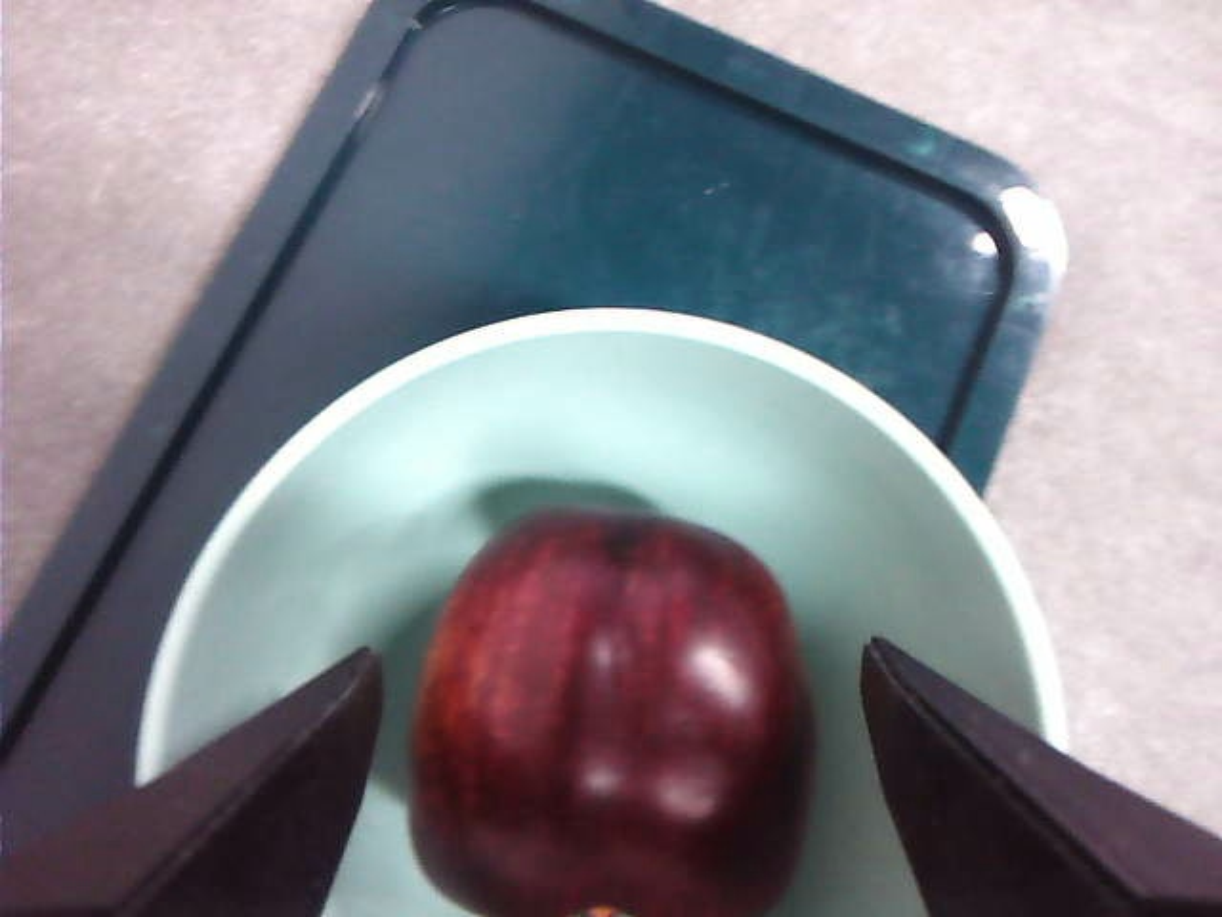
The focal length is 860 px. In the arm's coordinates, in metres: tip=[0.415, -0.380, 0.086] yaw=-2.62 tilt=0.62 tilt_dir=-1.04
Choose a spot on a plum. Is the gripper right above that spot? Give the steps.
Plum: pixel (613, 717)
Going straight down, the gripper lands at: (632, 668)
Error right in the image ≈ -0.003 m
Error up in the image ≈ -0.007 m
Image right, in the arm's axes = (cos(yaw), sin(yaw)) = (cos(-2.62), sin(-2.62)) = (-0.867, -0.498)
Image up, in the arm's axes = (-sin(yaw), cos(yaw)) = (0.498, -0.867)
Move = error right × image right + error up × image up = -0.003 × (-0.867, -0.498) + (-0.007) × (0.498, -0.867) = (-0.001, 0.008) m
Goal = tip + move = (0.415, -0.380) + (-0.001, 0.008) = (0.414, -0.372) m
Length of the move = √((-0.001)² + 0.008²) = 0.008 m
Lined up (within 0.02 m)? 0.008 < 0.02, so yes
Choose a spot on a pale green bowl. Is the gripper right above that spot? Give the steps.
Pale green bowl: pixel (858, 476)
Going straight down, the gripper lands at: (632, 668)
Error right in the image ≈ 0.037 m
Error up in the image ≈ 0.030 m
Image right, in the arm's axes = (cos(yaw), sin(yaw)) = (cos(-2.62), sin(-2.62)) = (-0.867, -0.498)
Image up, in the arm's axes = (-sin(yaw), cos(yaw)) = (0.498, -0.867)
Move = error right × image right + error up × image up = 0.037 × (-0.867, -0.498) + 0.030 × (0.498, -0.867) = (-0.017, -0.044) m
Goal = tip + move = (0.415, -0.380) + (-0.017, -0.044) = (0.398, -0.424) m
Length of the move = √((-0.017)² + (-0.044)²) = 0.047 m
Lined up (within 0.02 m)? 0.047 ≥ 0.02, so no
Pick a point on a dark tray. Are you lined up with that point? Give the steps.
Dark tray: pixel (629, 190)
Going straight down, the gripper lands at: (632, 668)
Error right in the image ≈ 0.000 m
Error up in the image ≈ 0.106 m
Image right, in the arm's axes = (cos(yaw), sin(yaw)) = (cos(-2.62), sin(-2.62)) = (-0.867, -0.498)
Image up, in the arm's axes = (-sin(yaw), cos(yaw)) = (0.498, -0.867)
Move = error right × image right + error up × image up = 0.000 × (-0.867, -0.498) + 0.106 × (0.498, -0.867) = (0.053, -0.092) m
Goal = tip + move = (0.415, -0.380) + (0.053, -0.092) = (0.468, -0.472) m
Length of the move = √(0.053² + (-0.092)²) = 0.106 m
Lined up (within 0.02 m)? 0.106 ≥ 0.02, so no
